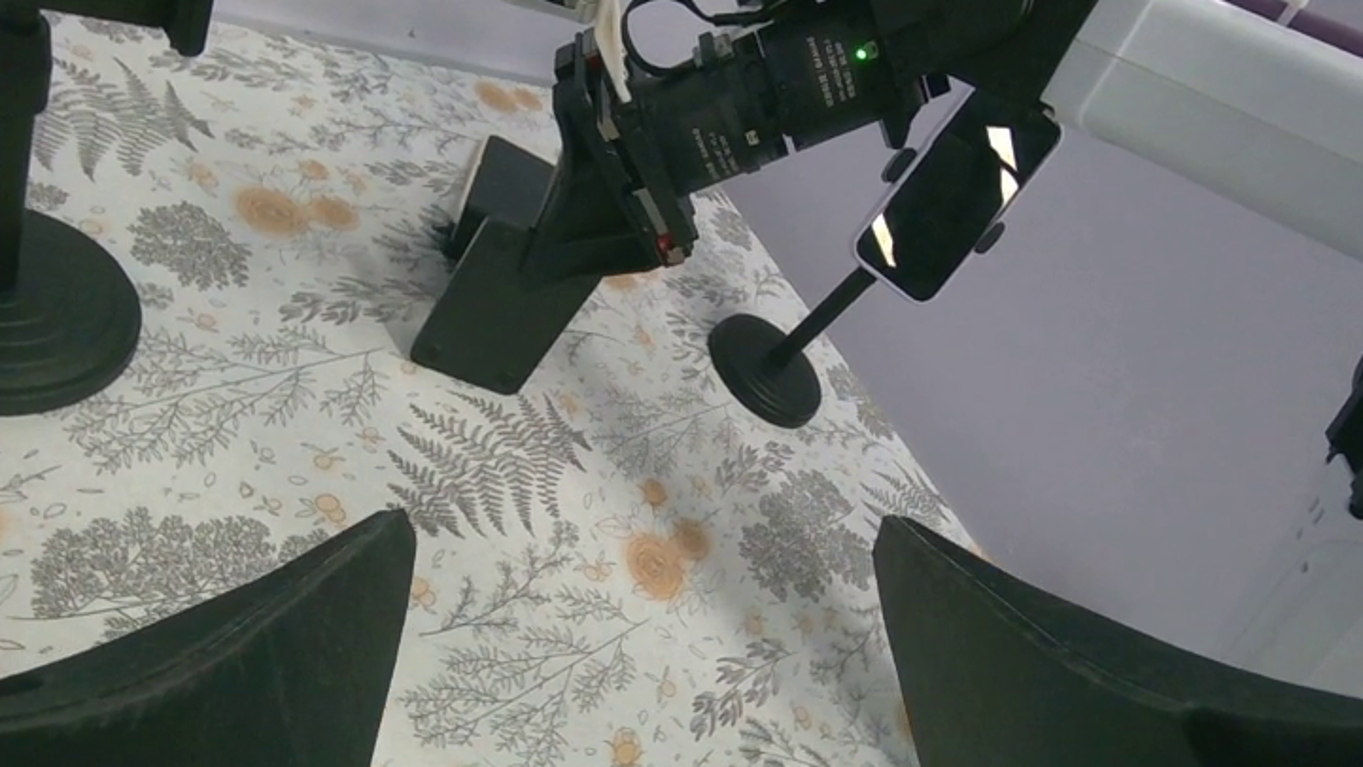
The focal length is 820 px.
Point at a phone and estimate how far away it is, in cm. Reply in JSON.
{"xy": [931, 223], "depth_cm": 54.9}
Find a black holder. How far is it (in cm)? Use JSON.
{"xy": [759, 354], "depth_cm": 69.0}
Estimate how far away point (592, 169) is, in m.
0.381
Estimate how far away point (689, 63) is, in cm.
36.1
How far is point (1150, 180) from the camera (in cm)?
68.0
